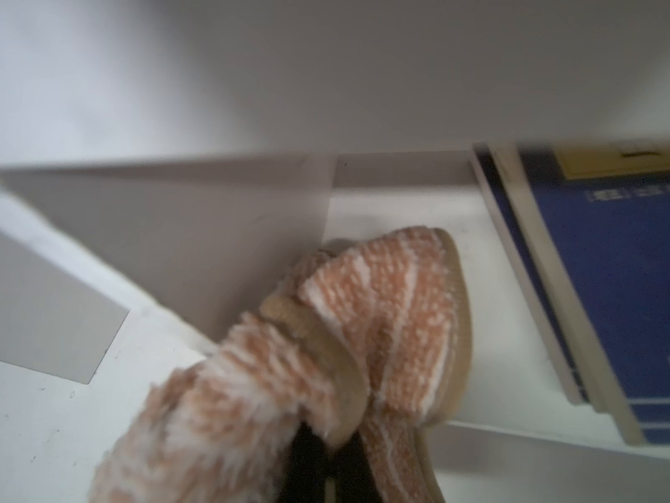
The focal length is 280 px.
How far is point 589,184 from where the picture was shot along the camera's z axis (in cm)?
11.6

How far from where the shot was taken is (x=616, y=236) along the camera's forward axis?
0.347ft

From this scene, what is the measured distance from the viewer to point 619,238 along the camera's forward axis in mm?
105

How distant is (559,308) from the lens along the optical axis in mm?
101

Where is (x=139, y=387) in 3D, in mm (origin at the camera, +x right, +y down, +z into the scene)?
(-176, 114, 249)

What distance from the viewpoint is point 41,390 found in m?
0.260

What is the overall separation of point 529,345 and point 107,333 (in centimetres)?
34.8

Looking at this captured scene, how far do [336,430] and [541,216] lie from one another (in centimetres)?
10.7

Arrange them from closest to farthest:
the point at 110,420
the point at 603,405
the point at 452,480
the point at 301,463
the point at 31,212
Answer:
the point at 31,212 → the point at 301,463 → the point at 603,405 → the point at 452,480 → the point at 110,420

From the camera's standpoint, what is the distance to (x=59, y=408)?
0.816ft

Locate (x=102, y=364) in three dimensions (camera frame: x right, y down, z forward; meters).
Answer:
(-0.224, 0.101, 0.265)

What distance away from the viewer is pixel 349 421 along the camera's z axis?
0.239 feet

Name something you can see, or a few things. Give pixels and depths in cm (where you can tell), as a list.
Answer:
- tan striped cloth [382, 314]
- blue book [642, 304]: 9.6 cm

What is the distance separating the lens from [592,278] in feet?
0.334

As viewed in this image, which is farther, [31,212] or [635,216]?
[635,216]

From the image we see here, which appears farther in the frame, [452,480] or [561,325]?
[452,480]

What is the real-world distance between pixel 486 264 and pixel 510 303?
18 mm

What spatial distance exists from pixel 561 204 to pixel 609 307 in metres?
0.039
